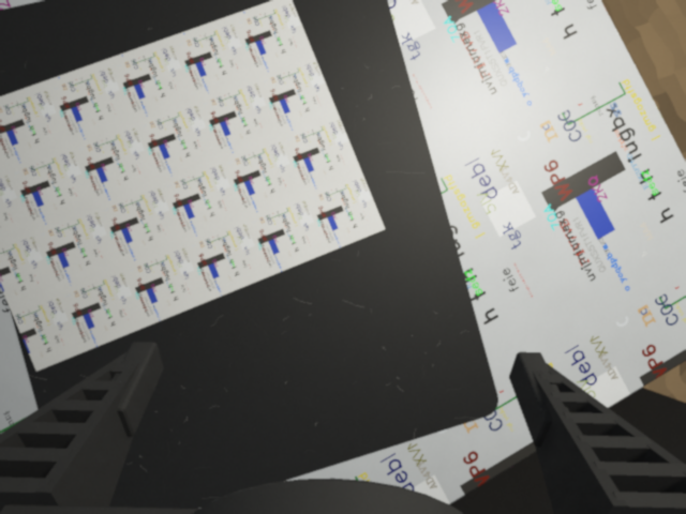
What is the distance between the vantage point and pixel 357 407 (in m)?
0.374

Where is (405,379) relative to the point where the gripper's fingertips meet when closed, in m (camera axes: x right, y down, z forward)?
(0.054, 0.070, 0.235)

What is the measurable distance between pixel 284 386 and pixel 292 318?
2.16 inches

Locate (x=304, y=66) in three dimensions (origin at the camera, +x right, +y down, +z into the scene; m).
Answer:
(-0.031, -0.157, 0.376)

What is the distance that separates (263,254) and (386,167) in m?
0.125

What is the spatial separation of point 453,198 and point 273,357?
0.655 ft

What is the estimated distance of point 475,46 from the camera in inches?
15.34

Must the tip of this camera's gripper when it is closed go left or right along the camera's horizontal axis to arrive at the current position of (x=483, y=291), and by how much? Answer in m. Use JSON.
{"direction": "right", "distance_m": 0.121}

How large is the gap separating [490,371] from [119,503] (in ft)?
1.038

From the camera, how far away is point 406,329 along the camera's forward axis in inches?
14.92

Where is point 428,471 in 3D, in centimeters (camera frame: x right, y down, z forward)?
(7.1, 17.9, 37.8)

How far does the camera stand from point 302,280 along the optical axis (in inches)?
14.67

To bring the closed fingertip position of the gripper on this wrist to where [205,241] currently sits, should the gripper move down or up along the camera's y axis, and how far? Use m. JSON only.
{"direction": "up", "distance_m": 0.045}

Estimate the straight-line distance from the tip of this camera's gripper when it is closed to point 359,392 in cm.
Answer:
24.6

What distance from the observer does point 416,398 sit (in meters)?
0.378

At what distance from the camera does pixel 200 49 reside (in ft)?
1.213

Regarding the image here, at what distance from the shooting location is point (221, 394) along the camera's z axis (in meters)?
0.365

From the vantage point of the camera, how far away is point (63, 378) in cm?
35.6

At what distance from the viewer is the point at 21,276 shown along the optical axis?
355mm

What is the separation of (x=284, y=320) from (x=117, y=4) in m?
0.288

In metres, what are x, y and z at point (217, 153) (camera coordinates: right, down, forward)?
(-0.102, -0.084, 0.369)

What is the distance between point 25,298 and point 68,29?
0.215 m
